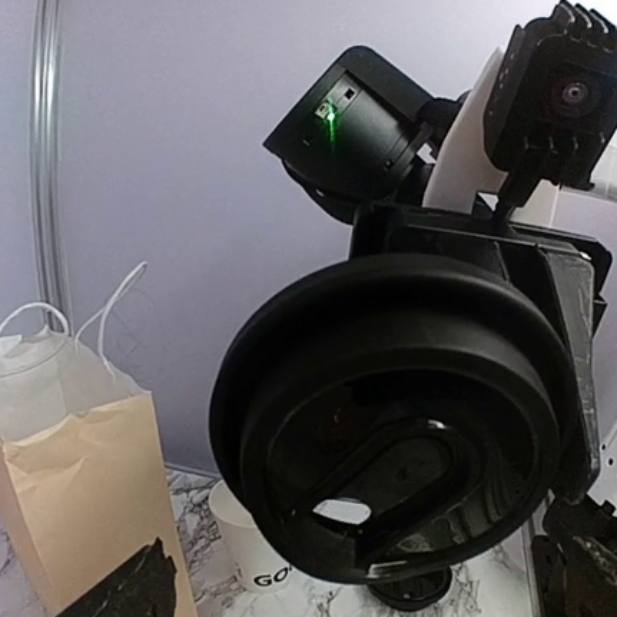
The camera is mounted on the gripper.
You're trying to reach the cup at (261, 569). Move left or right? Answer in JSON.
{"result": "left"}
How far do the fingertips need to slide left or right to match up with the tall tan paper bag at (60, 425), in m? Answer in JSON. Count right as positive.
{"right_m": -0.183}
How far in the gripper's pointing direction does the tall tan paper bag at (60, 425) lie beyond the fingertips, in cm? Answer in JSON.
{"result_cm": 13.5}
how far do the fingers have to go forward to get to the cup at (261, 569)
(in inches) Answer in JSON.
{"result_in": 8.9}
